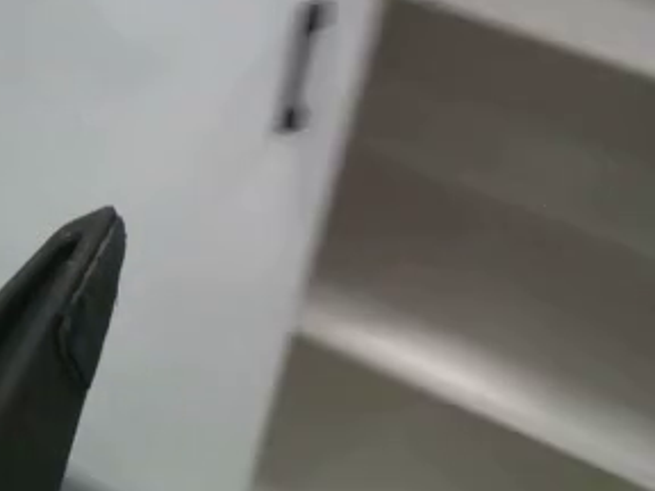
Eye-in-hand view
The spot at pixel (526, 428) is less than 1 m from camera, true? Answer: yes
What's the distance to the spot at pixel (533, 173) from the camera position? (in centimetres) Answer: about 97.2 cm
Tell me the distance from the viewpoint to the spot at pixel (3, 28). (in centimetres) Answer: about 66.5 cm
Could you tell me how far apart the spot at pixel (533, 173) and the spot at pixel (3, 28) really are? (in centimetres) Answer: about 64.7 cm
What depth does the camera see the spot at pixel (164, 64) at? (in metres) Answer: about 0.610 m
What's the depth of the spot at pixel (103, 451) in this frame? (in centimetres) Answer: about 80.9 cm
